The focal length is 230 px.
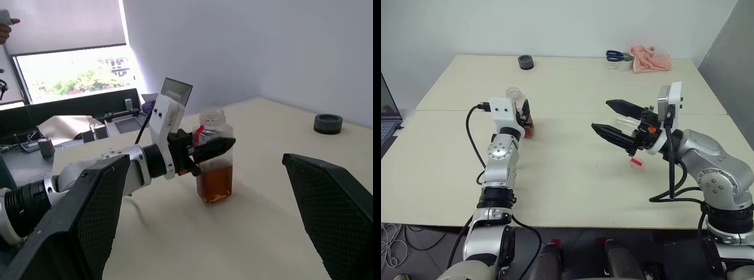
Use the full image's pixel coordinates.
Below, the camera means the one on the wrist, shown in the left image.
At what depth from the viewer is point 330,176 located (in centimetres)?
7.1

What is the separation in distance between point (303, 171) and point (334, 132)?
1.813 feet

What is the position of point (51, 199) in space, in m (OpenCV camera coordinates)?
(-0.153, 0.068, 0.263)

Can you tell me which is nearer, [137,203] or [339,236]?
[339,236]

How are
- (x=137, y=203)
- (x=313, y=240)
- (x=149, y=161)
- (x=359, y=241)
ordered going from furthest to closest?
(x=137, y=203) > (x=149, y=161) > (x=313, y=240) > (x=359, y=241)

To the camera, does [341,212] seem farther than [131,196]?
No

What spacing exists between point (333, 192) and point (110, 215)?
7.1cm

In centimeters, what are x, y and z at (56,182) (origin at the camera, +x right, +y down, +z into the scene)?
(-15.9, 5.2, 28.4)

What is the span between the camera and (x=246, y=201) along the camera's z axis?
1.211 feet

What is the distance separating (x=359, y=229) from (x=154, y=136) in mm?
253

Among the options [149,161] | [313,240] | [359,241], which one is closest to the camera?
[359,241]

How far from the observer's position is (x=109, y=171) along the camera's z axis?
78mm

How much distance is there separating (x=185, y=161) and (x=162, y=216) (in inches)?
4.00

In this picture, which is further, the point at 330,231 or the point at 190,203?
the point at 190,203

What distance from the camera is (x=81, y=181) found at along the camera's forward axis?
0.071 m

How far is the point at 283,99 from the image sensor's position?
75.2 centimetres

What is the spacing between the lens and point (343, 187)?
0.066m

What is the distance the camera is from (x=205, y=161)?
334 mm

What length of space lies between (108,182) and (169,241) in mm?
267

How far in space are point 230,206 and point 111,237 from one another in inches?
12.15

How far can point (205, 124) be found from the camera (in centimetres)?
33.1

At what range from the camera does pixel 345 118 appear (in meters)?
0.597

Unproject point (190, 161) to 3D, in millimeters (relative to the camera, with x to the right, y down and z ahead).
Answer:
(9, 29, 328)
